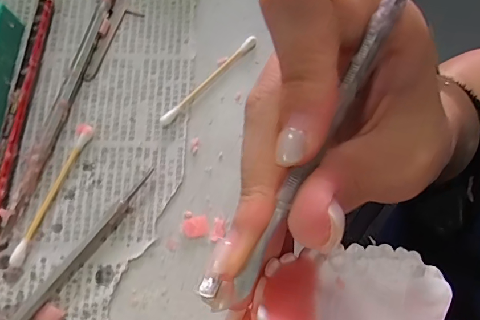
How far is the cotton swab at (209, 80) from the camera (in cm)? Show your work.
Edge pixels: (160, 125), (256, 38)
Physical size ≈ 7.1 cm
Size in the image = sqrt((256 - 160)^2 + (125 - 38)^2) = 130 px
Focal length ≈ 410 px
Distance from the camera = focal length * physical size / size in the image = 410 * 7.1 / 130 = 22.4 cm
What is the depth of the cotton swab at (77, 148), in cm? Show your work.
Edge pixels: (89, 125), (13, 268)
Physical size ≈ 7.8 cm
Size in the image = sqrt((89 - 13)^2 + (268 - 125)^2) = 162 px
Distance from the camera = focal length * physical size / size in the image = 410 * 7.8 / 162 = 19.7 cm
